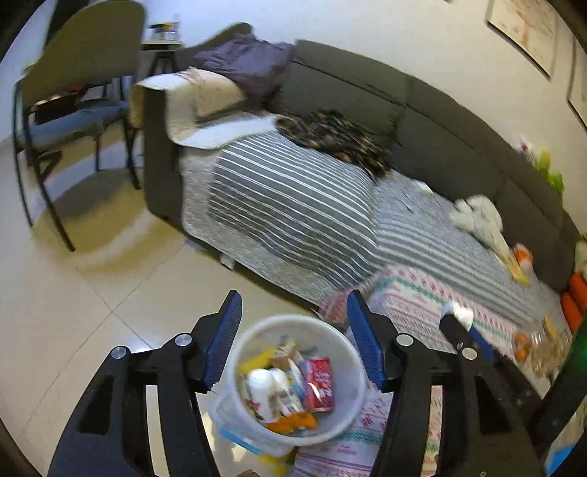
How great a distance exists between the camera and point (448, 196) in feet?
2.596

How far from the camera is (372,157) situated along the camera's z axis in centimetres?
70.9

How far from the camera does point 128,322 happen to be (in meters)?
0.485

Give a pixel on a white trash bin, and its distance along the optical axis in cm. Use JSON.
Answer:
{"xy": [345, 354], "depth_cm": 30.7}

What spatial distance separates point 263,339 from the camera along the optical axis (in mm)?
322

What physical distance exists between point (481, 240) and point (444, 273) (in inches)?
11.78

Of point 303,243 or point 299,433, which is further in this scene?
point 303,243

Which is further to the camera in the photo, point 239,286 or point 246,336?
point 239,286

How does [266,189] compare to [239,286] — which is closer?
[266,189]

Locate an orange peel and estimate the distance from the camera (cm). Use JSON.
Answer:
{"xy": [296, 422], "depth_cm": 25.2}

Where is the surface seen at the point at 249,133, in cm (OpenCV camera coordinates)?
(-12.5, -29.4, 59.5)

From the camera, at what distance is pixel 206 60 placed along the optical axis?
22.94 inches

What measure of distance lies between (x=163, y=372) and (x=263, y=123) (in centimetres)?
77.0

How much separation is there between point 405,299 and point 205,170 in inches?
21.58

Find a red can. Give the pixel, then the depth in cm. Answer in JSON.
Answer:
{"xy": [319, 384], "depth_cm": 28.6}

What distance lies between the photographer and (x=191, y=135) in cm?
55.1

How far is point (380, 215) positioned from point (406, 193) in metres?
0.213

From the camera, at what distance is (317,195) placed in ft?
1.653

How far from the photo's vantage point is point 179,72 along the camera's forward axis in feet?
1.673

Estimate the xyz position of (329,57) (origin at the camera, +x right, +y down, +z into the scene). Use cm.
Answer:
(16.1, -81.3, 79.6)
